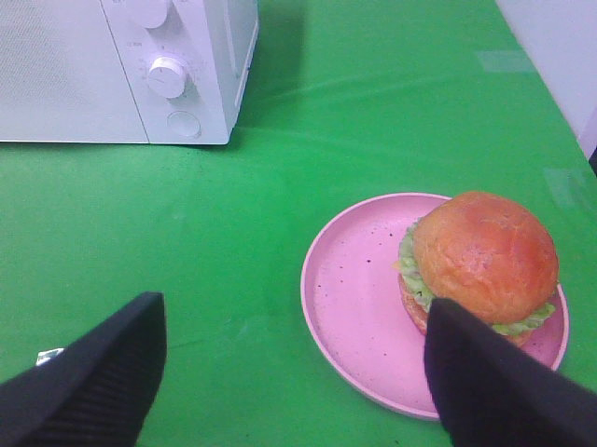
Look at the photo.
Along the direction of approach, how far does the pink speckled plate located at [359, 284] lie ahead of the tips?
Around 26 centimeters.
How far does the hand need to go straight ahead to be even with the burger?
Around 17 centimeters.
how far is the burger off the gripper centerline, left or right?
12 centimeters to the right.
